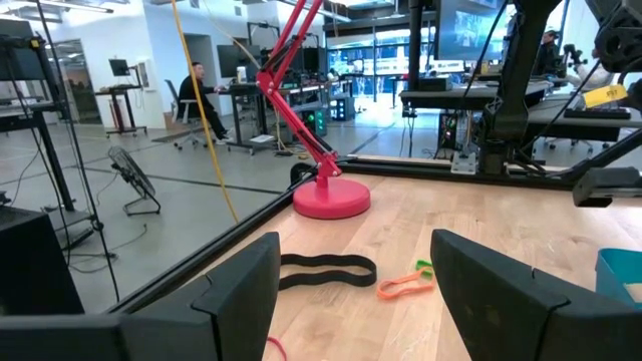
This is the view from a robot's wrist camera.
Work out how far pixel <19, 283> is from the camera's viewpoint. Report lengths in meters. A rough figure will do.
Approximately 1.28 m.
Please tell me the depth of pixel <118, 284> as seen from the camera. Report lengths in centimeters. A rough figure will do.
Approximately 171 cm.
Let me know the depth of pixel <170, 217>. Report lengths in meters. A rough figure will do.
Approximately 2.52 m.
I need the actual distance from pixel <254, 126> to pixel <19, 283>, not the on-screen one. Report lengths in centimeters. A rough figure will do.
Approximately 409 cm.
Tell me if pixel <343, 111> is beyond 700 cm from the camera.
No.
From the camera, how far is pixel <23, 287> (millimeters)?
Approximately 1293 mm.
